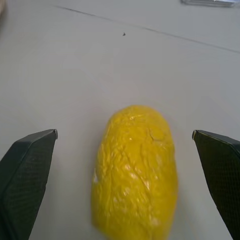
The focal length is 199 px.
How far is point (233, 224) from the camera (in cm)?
6.9
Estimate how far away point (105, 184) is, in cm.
8.9
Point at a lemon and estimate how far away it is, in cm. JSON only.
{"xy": [135, 170], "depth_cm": 8.8}
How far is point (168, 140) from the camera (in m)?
0.104
